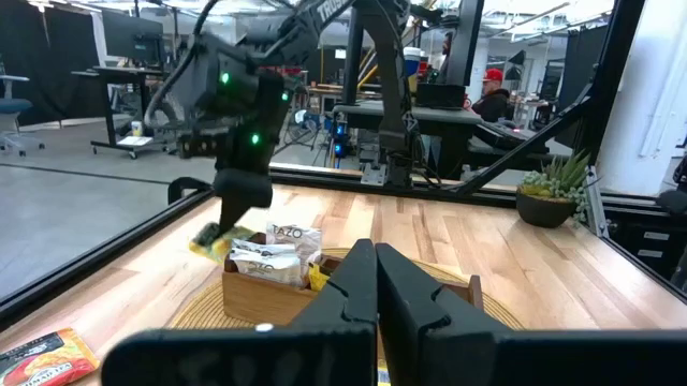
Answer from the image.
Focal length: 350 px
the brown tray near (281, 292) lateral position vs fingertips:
left by 8.2 cm
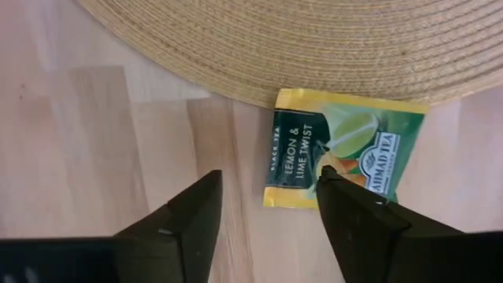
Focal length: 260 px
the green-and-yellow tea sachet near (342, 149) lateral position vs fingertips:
right by 3.7 cm
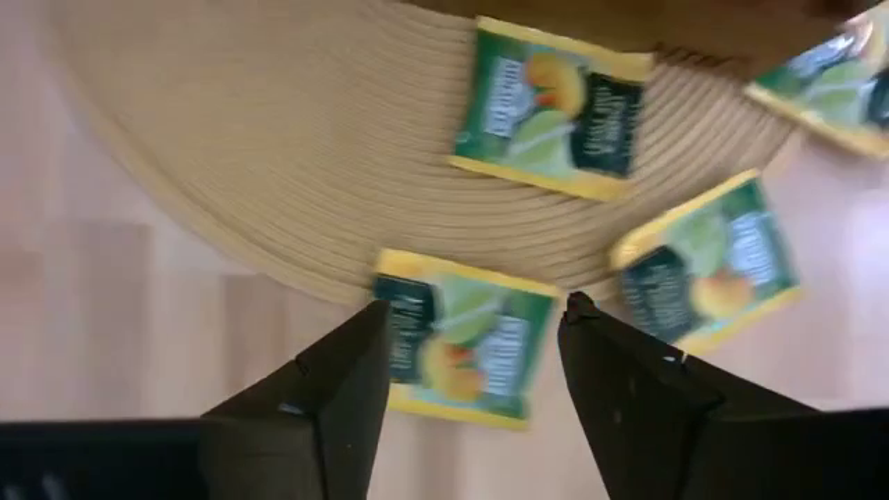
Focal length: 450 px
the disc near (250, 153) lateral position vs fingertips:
left by 8.9 cm
